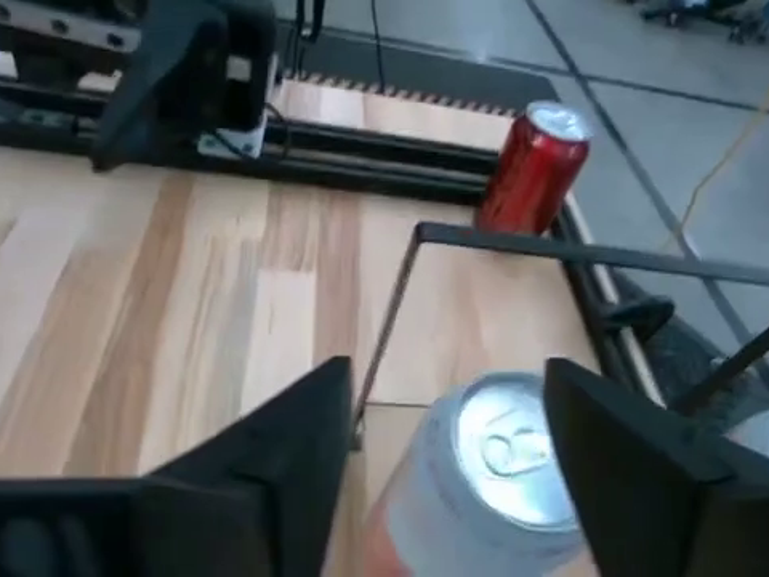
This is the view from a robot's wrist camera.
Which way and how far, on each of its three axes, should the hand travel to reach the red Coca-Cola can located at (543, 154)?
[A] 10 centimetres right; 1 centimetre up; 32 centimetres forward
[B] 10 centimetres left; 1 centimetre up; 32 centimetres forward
A
